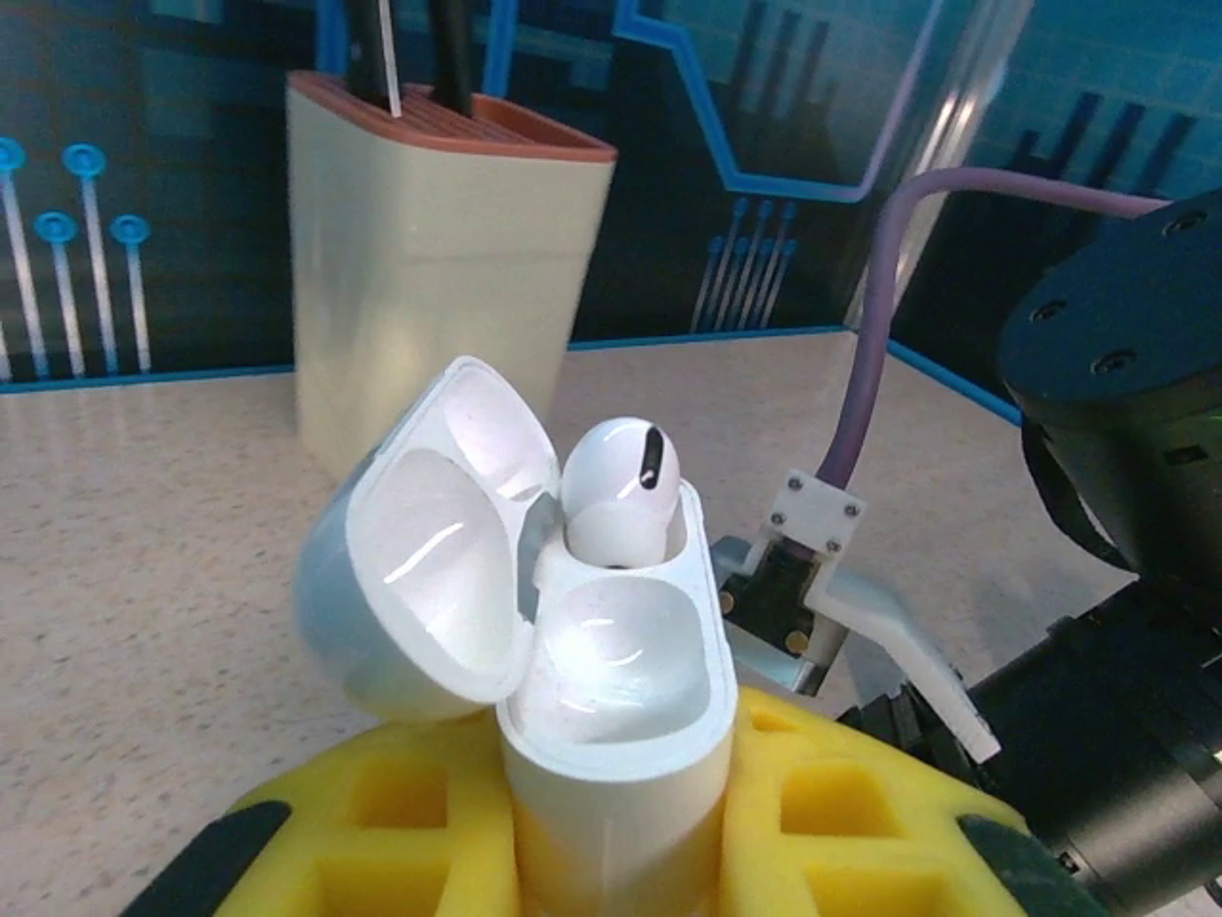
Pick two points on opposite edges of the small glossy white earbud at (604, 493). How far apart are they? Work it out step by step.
Physical size ≈ 1.4 cm
Endpoints: (562, 493), (676, 493)
Size in pixels = 676 − 562 = 114 px
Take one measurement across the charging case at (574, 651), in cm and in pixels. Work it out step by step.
Physical size ≈ 4.4 cm
Endpoints: (383, 444), (717, 806)
Size in pixels = √((717 − 383)² + (806 − 444)²) = 493 px
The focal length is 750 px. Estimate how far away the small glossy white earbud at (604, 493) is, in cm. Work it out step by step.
Distance from the camera = focal length × physical size / size in pixels = 750 × 1.4 / 114 = 9.2 cm
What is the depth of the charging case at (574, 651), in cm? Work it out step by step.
Distance from the camera = focal length × physical size / size in pixels = 750 × 4.4 / 493 = 6.7 cm
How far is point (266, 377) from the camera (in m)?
0.506
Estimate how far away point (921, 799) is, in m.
0.063
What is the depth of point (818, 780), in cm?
6.8
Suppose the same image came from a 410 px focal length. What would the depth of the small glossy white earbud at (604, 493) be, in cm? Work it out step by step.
Distance from the camera = focal length × physical size / size in pixels = 410 × 1.4 / 114 = 5.0 cm
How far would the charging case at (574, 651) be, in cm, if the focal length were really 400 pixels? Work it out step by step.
Distance from the camera = focal length × physical size / size in pixels = 400 × 4.4 / 493 = 3.6 cm
